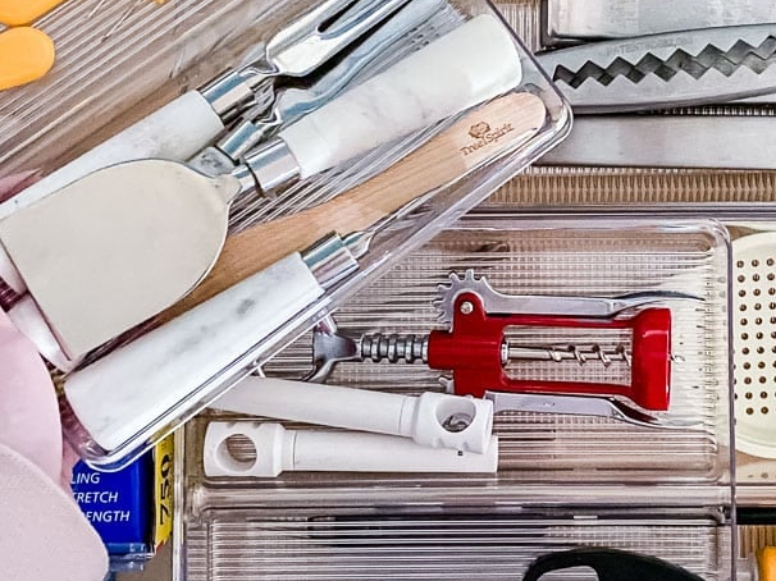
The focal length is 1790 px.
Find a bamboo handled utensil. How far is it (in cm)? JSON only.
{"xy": [377, 191], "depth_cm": 57.7}
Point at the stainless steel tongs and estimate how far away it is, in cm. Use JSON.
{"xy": [752, 64], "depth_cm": 67.1}
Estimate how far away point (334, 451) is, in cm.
63.9
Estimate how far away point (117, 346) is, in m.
0.559
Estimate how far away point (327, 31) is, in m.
0.586
